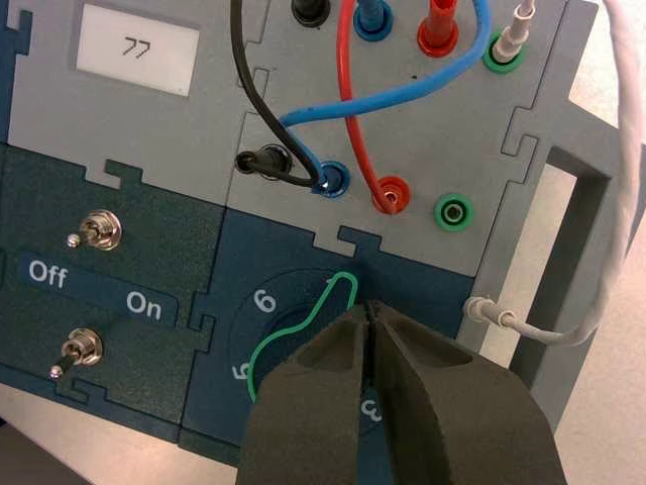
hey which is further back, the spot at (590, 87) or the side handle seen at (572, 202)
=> Looks like the spot at (590, 87).
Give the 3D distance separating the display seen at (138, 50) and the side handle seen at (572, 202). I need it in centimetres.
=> 17.5 centimetres
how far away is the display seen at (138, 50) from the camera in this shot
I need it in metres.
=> It's roughly 0.167 metres from the lens.
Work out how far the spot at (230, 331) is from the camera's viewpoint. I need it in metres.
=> About 0.177 metres.
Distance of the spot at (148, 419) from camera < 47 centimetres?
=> Yes.
